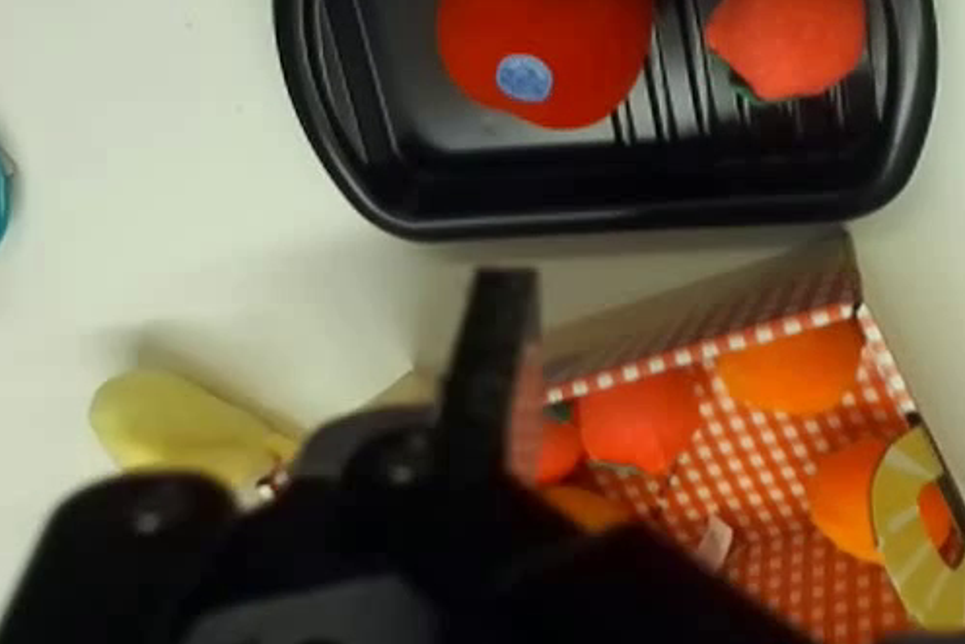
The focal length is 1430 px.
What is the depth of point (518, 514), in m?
0.109
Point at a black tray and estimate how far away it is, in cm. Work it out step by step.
Pixel: (405, 106)
Opposite edges: (289, 90), (934, 15)
Apparent size = sqrt((934 - 289)^2 + (90 - 15)^2) = 649 px
Real size: about 26.3 cm
Distance from the camera = focal length * real size / apparent size = 1430 * 26.3 / 649 = 57.9 cm
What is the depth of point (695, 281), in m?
0.612
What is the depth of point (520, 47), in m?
0.495
